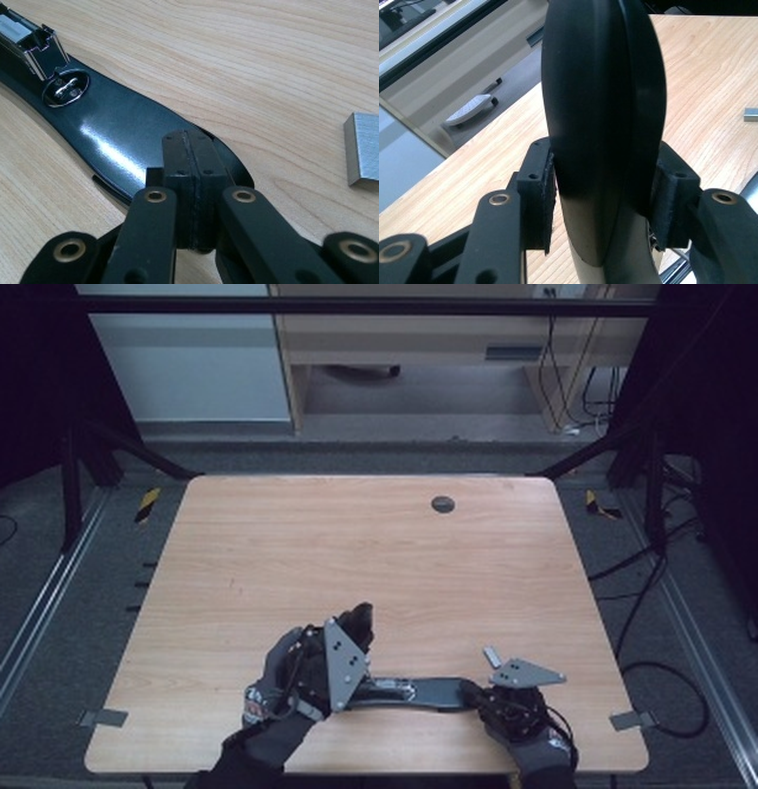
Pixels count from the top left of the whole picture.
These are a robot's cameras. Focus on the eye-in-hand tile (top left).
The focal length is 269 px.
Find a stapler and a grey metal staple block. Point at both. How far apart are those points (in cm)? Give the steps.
Stapler: at (104, 127), depth: about 13.3 cm
Grey metal staple block: at (369, 150), depth: about 11.5 cm
Gap across the image: about 11.9 cm
Depth gap = 13.3 - 11.5 = 1.8 cm
Distance = sqrt(gap across the image^2 + depth gap^2) = sqrt(11.9^2 + 1.8^2) = 12.0 cm
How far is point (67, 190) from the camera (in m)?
0.13
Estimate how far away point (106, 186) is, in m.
0.12
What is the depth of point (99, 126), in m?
0.13
